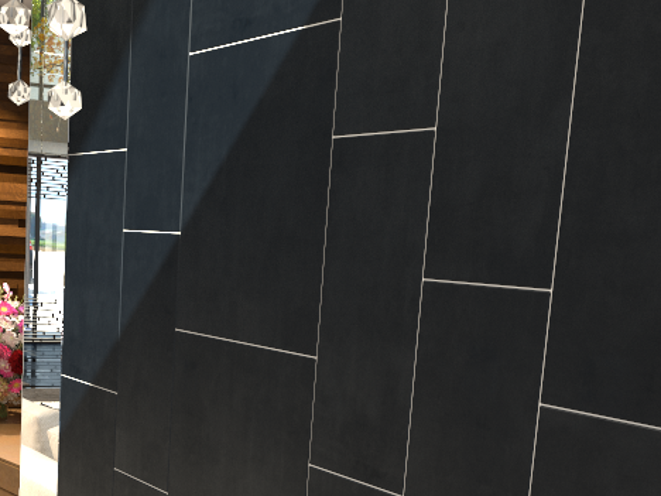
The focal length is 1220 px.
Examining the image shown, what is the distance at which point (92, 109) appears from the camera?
301cm

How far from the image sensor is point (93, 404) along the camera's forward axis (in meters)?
2.95

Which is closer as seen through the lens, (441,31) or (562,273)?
(562,273)

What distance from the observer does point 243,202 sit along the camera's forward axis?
2.37 m

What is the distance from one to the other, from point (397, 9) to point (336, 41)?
0.17m

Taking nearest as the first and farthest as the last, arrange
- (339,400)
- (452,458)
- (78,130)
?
1. (452,458)
2. (339,400)
3. (78,130)

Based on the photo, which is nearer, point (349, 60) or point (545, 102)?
point (545, 102)

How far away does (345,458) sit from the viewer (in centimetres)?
203

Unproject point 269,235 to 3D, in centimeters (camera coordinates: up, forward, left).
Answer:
(2, 228, 11)

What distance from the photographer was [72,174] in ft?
10.2

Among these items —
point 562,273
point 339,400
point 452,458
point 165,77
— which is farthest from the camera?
point 165,77

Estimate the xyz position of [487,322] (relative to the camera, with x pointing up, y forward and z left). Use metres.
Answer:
(-0.11, 1.76, -0.22)

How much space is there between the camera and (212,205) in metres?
2.47

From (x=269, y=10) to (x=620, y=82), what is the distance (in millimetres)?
891

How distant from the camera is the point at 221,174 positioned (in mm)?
2448

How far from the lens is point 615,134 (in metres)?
1.60

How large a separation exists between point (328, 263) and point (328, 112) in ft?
0.82

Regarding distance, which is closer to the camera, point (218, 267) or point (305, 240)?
point (305, 240)

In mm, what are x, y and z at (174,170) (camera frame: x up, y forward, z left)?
(160, 2621, 329)

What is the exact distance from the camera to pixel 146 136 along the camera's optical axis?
275 centimetres

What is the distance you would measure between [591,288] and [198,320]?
3.55 ft

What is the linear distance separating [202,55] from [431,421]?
1.02 m

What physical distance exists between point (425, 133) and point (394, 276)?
0.72ft
